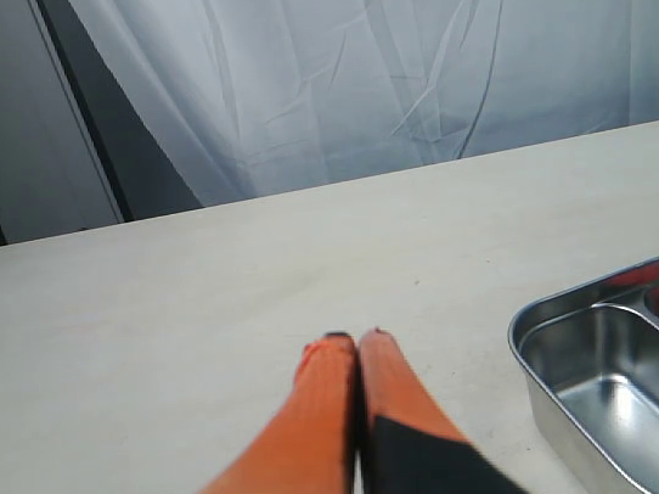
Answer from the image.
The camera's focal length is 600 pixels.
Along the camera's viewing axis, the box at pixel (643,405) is 34 centimeters out.
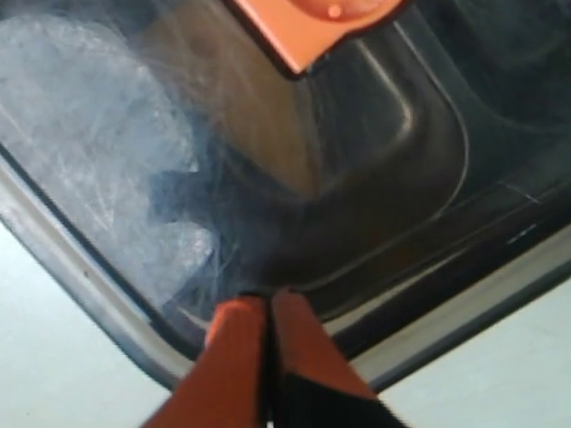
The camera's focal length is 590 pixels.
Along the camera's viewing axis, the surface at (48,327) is 24 centimeters out.
